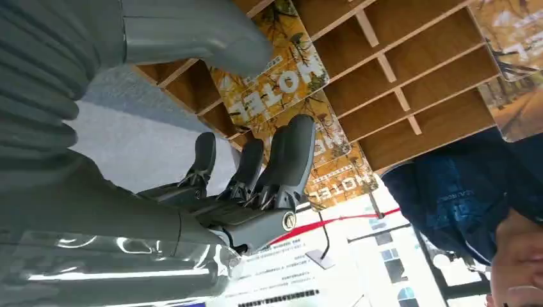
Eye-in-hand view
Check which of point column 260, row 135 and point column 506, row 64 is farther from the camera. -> point column 260, row 135
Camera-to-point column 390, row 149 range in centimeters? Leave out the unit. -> 19.2
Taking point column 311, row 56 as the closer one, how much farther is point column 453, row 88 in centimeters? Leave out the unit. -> 3.0
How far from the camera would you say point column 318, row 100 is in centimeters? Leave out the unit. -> 16.4
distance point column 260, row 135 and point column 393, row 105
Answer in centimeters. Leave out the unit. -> 8.4
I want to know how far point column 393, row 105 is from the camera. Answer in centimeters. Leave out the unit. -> 16.8
